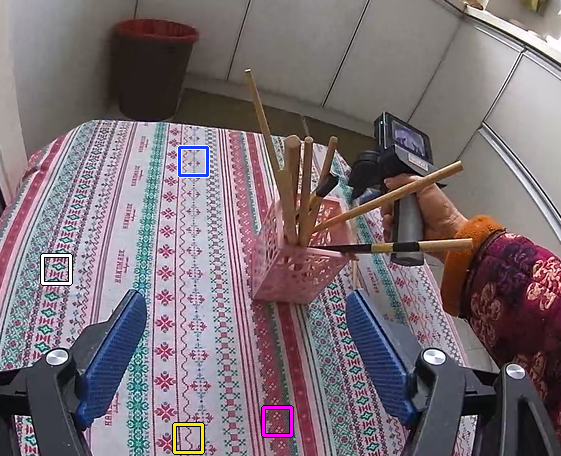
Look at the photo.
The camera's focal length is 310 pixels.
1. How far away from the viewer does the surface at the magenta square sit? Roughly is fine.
24 cm
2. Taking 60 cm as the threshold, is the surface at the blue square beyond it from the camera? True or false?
false
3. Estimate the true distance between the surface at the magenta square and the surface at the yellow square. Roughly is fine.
8 cm
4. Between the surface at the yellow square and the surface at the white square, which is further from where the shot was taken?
the surface at the white square
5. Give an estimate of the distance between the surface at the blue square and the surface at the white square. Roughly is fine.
25 cm
